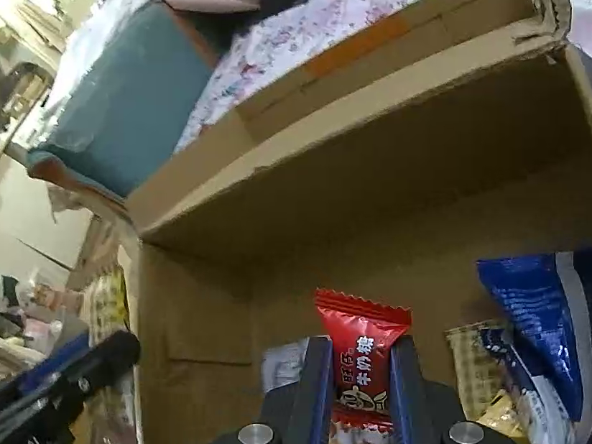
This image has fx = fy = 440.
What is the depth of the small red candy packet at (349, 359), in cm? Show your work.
Actual span ≈ 2.9 cm
Endpoints: (339, 401), (365, 300)
Span in the image = √((365 - 339)² + (401 - 300)²) = 104 px
Depth = focal length × actual span / span in the image = 440 × 2.9 / 104 = 12.3 cm
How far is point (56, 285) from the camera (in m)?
2.11
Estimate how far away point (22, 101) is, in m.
2.17
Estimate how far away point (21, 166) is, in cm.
209.3
